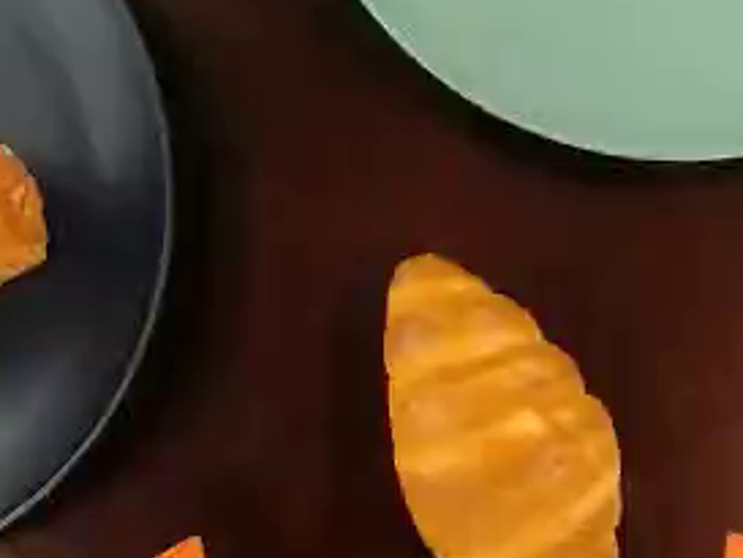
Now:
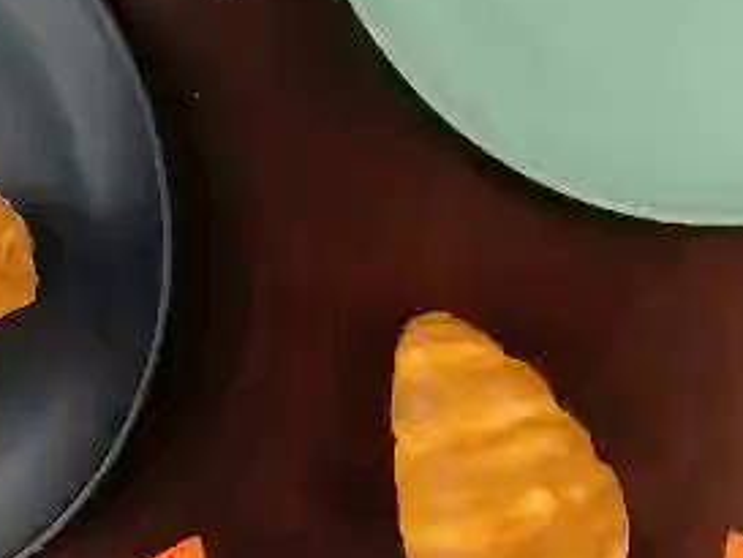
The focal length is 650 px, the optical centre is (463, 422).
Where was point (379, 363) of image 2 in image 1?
[374, 321]
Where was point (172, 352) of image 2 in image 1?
[175, 308]
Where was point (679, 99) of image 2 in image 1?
[652, 49]
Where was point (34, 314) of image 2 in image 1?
[42, 278]
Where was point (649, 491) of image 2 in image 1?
[642, 432]
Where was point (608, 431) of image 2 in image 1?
[599, 374]
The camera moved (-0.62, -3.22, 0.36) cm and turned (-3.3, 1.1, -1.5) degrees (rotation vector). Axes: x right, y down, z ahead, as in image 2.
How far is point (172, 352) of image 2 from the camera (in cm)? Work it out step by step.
In image 1: (175, 308)
Lens distortion: small
Without the rotation = (175, 308) rotated by (3.3, -1.1, 1.5) degrees = (160, 260)
Parallax in y = 260 − 352 = -92 px
Pixels from centre = 260 − 422 = -162 px
Depth = (focal length × move down − pixels from centre × move ahead) / parallax = (650 × (-3.22) − (-162) × 0.36) / (-92) = (-2093 − (-58.32)) / (-92) = -2034.68 / (-92) = 22.1 cm
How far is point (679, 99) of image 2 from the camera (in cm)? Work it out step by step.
In image 1: (652, 49)
Lens distortion: small
Without the rotation = (652, 49) rotated by (3.3, -1.1, 1.5) degrees = (655, 5)
Parallax in y = 5 − 99 = -94 px
Pixels from centre = 5 − 422 = -417 px
Depth = (focal length × move down − pixels from centre × move ahead) / parallax = (650 × (-3.22) − (-417) × 0.36) / (-94) = (-2093 − (-150.12)) / (-94) = -1942.88 / (-94) = 20.7 cm
